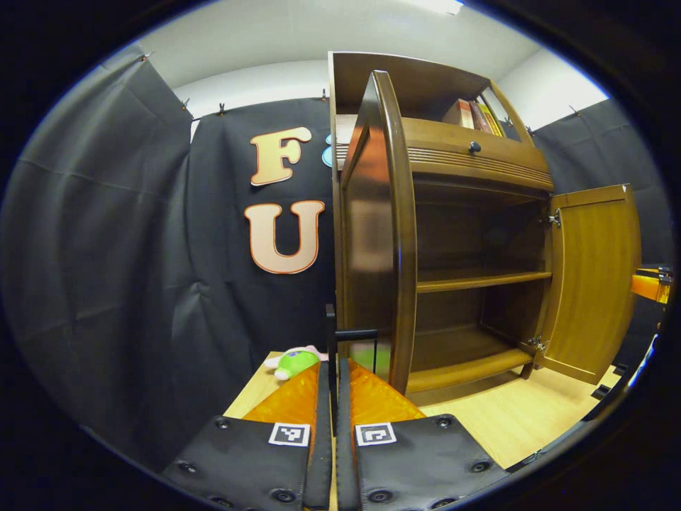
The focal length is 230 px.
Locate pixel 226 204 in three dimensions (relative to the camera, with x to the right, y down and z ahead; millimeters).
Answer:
(-479, -246, 853)

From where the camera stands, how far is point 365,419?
2.64 inches

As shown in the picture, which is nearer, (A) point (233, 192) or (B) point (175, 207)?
(B) point (175, 207)

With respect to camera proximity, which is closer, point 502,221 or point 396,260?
point 396,260

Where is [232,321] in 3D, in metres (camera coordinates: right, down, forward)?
(-0.463, 0.320, 0.860)

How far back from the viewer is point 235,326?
34.04 inches

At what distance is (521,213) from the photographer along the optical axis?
52.3 cm

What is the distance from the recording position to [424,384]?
0.395m

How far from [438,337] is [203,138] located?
137.5 centimetres

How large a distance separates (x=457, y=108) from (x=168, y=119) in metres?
1.122

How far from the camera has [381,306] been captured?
165mm

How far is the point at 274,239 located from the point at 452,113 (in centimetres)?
88.0

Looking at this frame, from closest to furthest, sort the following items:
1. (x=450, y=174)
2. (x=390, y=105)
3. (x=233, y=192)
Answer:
(x=390, y=105) → (x=450, y=174) → (x=233, y=192)

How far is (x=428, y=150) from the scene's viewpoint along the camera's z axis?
330 mm

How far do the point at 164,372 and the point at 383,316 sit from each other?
868 mm

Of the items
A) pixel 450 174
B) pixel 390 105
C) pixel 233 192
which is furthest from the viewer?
pixel 233 192

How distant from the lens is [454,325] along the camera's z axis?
720 millimetres

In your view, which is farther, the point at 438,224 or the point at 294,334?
the point at 294,334

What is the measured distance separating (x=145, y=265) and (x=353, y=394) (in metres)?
0.764

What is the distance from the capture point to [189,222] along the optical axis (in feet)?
2.500

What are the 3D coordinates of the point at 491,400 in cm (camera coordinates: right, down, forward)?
(40.9, 43.4, 37.9)

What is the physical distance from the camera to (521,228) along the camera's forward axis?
535 millimetres

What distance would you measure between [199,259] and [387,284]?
0.867m
